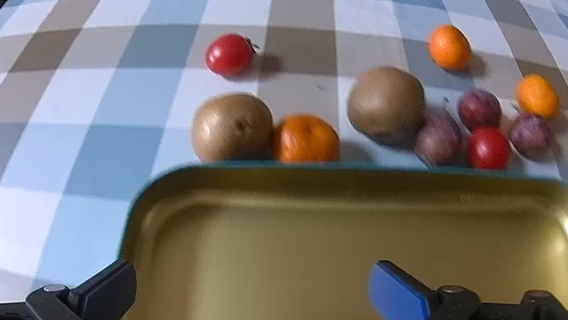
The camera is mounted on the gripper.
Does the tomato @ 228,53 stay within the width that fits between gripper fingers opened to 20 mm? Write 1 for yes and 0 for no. 0
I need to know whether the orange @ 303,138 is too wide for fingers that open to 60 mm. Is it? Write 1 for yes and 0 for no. 0
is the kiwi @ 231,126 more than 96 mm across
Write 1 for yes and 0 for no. 0
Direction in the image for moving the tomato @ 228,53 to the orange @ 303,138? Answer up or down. down
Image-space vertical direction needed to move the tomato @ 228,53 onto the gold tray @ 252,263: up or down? down
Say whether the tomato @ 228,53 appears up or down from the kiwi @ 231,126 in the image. up
